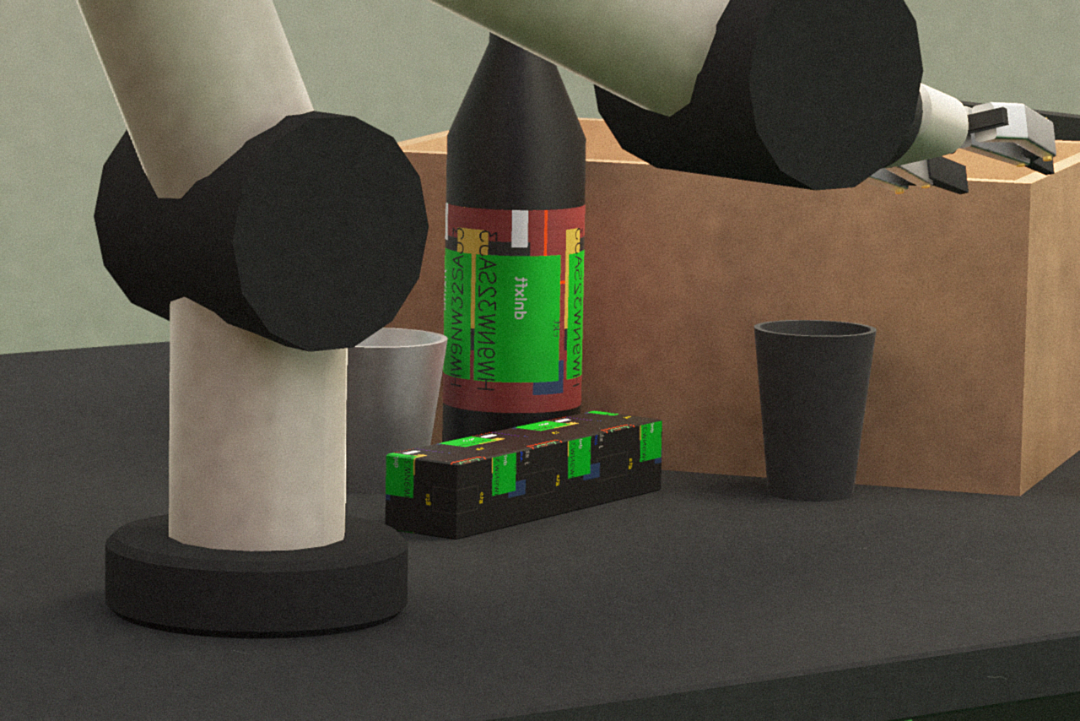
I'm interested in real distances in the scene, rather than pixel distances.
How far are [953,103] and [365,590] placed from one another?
41.3cm

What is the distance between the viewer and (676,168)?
6.578 feet

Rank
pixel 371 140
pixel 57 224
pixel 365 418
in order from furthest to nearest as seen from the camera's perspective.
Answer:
pixel 57 224, pixel 365 418, pixel 371 140

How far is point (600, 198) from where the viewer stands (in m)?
2.344

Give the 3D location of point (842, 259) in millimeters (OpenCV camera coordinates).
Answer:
(165, -55, 2304)

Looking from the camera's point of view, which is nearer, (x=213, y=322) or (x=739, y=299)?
(x=213, y=322)

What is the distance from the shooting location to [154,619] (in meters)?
1.899

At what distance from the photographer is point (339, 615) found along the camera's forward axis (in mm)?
1898

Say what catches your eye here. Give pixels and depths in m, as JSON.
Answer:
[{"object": "cup", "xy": [812, 404], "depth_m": 2.249}]

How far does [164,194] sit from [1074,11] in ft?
11.013

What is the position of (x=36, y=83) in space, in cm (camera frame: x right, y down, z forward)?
(-71.8, -39.5, 603.7)

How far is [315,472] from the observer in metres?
1.916

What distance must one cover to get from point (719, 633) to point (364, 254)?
0.236 m

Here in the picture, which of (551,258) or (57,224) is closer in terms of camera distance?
(551,258)

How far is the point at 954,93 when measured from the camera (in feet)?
17.175

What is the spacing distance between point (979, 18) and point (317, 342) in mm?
3405

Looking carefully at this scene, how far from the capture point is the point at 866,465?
2.315 m

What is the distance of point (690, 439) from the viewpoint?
7.695 feet
